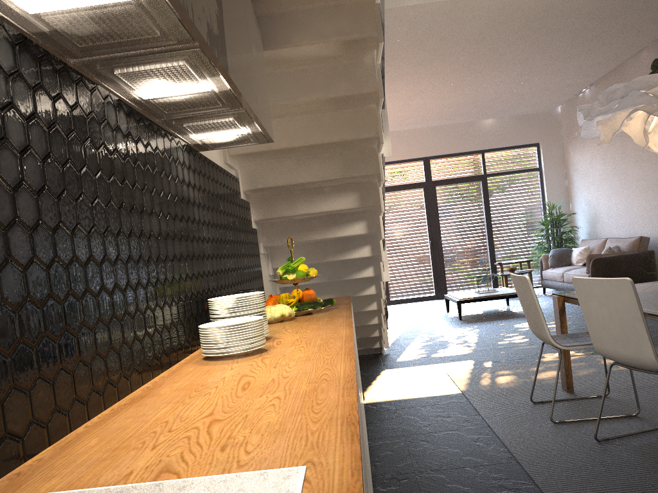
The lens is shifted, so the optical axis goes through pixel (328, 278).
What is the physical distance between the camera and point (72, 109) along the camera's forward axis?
1.36 m

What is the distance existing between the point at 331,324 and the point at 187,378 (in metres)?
0.94

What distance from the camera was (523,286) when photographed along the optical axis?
355 centimetres

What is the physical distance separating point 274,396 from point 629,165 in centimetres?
921

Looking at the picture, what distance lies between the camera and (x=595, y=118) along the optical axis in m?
3.37

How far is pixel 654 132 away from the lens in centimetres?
308

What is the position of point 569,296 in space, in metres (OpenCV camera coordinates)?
(1.62, 0.12, 3.85)

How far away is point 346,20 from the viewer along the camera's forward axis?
2.59 metres

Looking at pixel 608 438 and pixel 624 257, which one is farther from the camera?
pixel 624 257

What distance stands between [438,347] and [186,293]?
4.70m

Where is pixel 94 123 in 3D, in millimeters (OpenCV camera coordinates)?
(-606, -399, 1471)

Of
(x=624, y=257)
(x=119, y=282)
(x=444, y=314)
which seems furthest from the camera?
(x=444, y=314)

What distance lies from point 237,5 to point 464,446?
8.42ft

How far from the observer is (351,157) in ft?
11.4

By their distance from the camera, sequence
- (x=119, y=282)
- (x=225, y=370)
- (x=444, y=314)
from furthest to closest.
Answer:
1. (x=444, y=314)
2. (x=225, y=370)
3. (x=119, y=282)

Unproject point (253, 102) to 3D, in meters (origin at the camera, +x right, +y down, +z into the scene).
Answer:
(-0.27, -0.62, 2.00)

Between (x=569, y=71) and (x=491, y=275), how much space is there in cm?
318

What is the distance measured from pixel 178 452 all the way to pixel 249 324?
913 millimetres

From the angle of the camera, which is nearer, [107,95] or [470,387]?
[107,95]

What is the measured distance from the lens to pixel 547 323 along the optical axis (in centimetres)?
711

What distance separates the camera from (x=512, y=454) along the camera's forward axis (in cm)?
306

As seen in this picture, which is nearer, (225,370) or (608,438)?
(225,370)

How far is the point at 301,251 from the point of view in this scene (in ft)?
14.5
